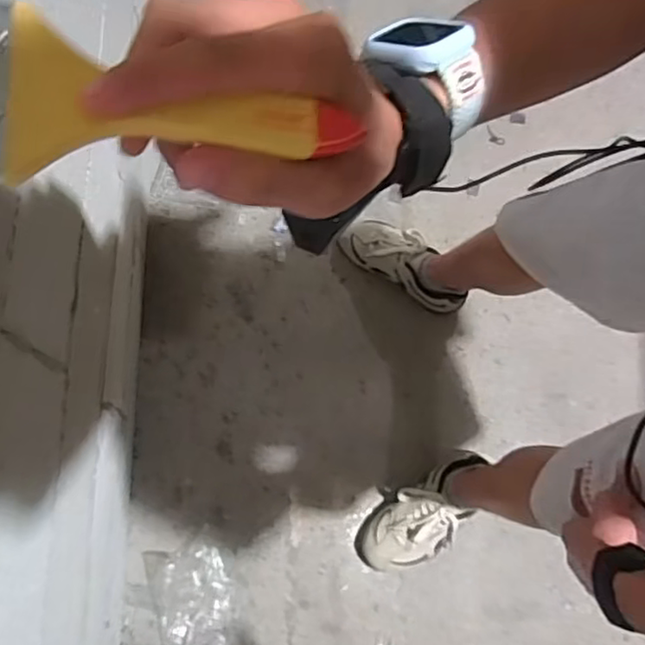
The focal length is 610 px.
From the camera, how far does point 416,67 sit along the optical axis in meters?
0.279

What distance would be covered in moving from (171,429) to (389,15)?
109.6 cm

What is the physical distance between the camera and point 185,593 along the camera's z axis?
1.089m

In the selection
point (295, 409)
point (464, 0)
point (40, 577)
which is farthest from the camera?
point (464, 0)

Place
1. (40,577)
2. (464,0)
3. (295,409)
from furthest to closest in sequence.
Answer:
1. (464,0)
2. (295,409)
3. (40,577)

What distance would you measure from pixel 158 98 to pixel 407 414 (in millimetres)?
1102

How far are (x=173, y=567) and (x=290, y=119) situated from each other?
1.034 metres

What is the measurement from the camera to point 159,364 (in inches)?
45.55

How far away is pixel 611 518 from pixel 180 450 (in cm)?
72.7

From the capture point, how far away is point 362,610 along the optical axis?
3.775 feet

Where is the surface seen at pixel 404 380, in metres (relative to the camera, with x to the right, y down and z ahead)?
(0.135, 0.107, 1.252)

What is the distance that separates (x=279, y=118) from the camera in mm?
209

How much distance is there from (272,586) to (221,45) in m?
1.087

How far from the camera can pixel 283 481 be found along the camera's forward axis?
1.165m

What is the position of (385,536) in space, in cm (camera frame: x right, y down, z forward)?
(8.7, 36.0, 112.7)

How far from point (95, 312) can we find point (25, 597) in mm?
362

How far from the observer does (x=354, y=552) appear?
45.90 inches

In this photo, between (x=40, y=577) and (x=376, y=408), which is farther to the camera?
(x=376, y=408)

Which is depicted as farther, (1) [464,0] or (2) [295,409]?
(1) [464,0]

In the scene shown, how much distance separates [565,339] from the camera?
1322 millimetres

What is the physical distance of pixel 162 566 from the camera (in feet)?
3.614

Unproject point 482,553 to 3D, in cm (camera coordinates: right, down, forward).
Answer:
(25.8, 40.2, 120.9)
